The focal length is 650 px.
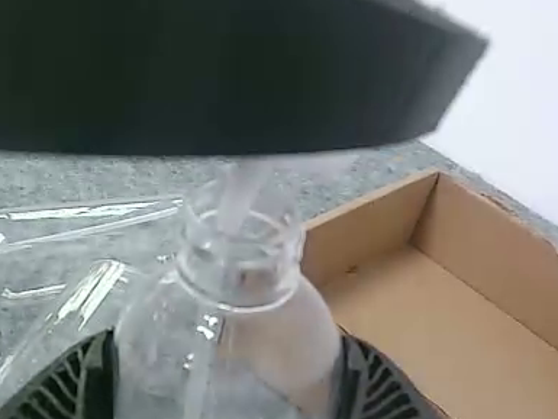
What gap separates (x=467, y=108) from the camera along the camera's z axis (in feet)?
1.69

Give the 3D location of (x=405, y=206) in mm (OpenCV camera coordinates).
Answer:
(70, -2, 369)

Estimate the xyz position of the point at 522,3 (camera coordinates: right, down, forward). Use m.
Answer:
(0.169, -0.143, 0.474)

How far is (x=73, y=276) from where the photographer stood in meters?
0.30

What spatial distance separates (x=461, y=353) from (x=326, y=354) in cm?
23.2

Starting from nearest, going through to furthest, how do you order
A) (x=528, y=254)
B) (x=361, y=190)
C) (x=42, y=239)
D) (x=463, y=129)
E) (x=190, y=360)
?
1. (x=190, y=360)
2. (x=42, y=239)
3. (x=528, y=254)
4. (x=361, y=190)
5. (x=463, y=129)

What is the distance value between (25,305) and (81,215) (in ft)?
0.24

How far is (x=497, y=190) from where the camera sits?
510 mm

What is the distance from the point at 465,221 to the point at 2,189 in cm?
25.5

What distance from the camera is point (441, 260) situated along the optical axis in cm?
39.3

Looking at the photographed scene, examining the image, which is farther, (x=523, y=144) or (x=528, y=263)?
(x=523, y=144)

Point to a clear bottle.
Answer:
[239,270]

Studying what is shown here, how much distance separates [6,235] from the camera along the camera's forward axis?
1.008 feet

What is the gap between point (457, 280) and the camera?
1.266ft

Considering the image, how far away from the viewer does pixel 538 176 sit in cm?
49.3

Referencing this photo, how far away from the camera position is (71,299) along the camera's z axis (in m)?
0.29

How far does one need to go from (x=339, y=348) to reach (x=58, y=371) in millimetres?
54

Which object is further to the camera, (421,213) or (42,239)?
(421,213)
